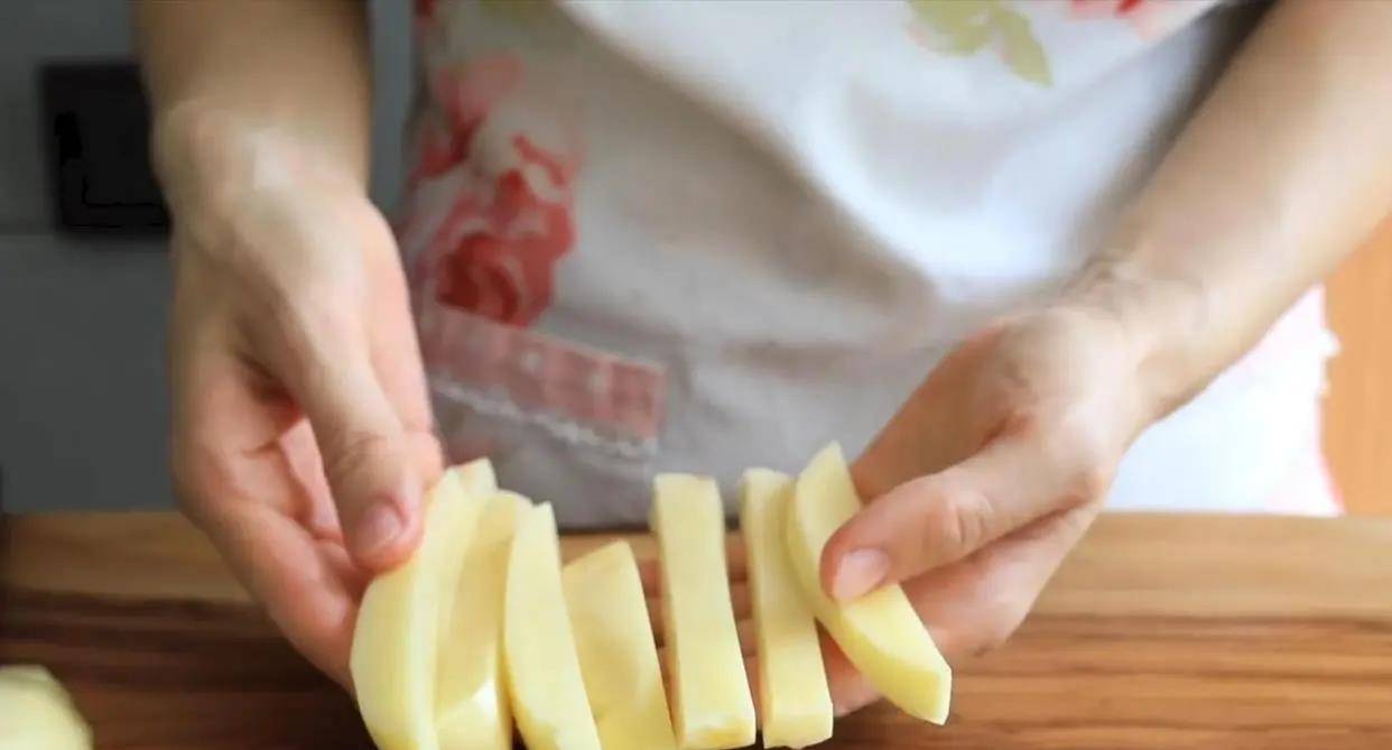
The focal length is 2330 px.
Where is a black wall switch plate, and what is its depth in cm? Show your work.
Position in the image: (99, 149)
Endpoints: (79, 62), (120, 234)
Size in pixels = sqrt((120 - 79)^2 + (234 - 62)^2) = 177 px
Actual size: about 8.5 cm
Distance = focal length * actual size / size in pixels = 2330 * 8.5 / 177 = 111.9 cm
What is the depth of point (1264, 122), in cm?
86.8
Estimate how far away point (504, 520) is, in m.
0.773
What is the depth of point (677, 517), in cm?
78.0
